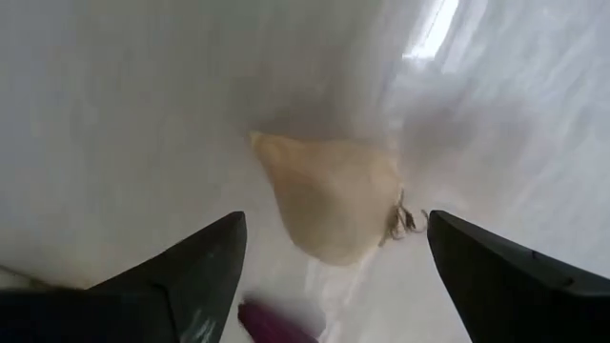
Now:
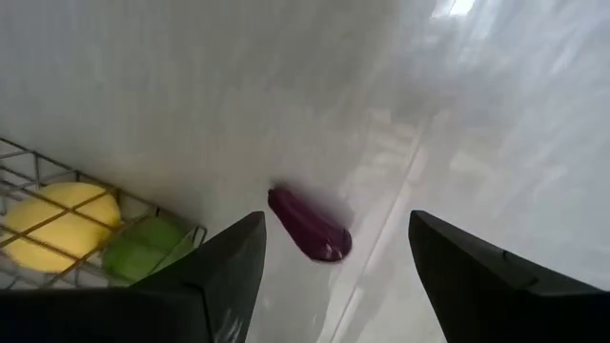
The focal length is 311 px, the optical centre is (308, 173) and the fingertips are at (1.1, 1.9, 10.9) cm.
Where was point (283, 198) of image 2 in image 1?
[252, 316]
